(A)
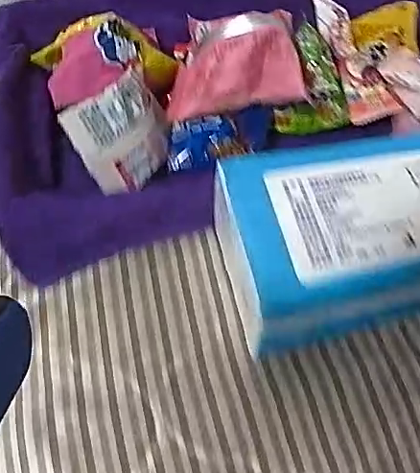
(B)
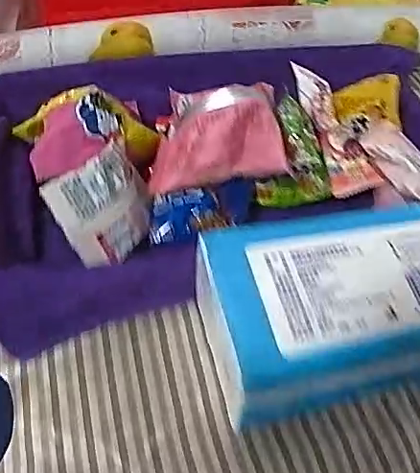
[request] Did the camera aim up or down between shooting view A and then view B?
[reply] Up.
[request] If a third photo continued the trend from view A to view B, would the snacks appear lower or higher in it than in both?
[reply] Lower.
